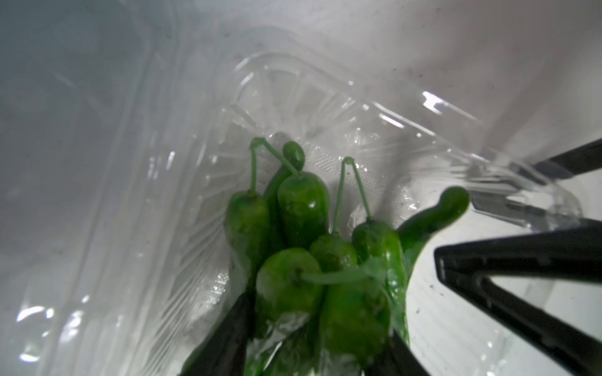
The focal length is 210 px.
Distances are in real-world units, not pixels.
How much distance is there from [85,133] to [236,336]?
106 millimetres

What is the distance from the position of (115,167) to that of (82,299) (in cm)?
6.7

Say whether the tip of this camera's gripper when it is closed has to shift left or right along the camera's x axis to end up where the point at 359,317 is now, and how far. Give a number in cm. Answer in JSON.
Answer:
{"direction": "right", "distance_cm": 1.7}

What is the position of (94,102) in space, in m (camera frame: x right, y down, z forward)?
(-0.092, -0.034, 0.094)

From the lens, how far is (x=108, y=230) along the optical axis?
103 millimetres

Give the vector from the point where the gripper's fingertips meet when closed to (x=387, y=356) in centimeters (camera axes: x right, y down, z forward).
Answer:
(2.7, -0.2, -3.1)

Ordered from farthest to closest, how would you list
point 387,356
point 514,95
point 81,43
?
point 514,95 > point 81,43 > point 387,356

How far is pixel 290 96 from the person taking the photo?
10.3cm

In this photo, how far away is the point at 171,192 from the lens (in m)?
0.104

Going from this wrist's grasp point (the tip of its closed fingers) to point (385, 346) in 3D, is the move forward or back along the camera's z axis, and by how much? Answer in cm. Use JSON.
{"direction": "back", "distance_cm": 3.3}

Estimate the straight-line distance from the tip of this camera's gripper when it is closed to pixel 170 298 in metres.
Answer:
0.072

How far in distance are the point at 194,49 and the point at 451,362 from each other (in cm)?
23.5

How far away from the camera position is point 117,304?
0.109 m

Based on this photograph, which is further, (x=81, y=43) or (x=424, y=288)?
(x=424, y=288)

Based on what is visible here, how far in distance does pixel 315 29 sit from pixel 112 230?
13.4 cm

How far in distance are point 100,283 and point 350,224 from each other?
0.132 m

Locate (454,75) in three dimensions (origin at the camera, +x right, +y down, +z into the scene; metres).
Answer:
(0.083, -0.055, 0.112)

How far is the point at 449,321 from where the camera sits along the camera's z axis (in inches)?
5.46

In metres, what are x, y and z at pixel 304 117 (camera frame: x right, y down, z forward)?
(0.002, -0.031, 0.105)

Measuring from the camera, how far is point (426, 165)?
0.118 m

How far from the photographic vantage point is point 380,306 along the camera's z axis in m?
0.062

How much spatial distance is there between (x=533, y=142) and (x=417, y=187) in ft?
0.251

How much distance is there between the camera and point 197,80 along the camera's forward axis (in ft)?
0.320

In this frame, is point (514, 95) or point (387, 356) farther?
point (514, 95)

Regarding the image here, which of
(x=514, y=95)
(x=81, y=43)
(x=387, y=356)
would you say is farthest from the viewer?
(x=514, y=95)

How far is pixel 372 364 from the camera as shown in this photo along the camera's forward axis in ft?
0.204
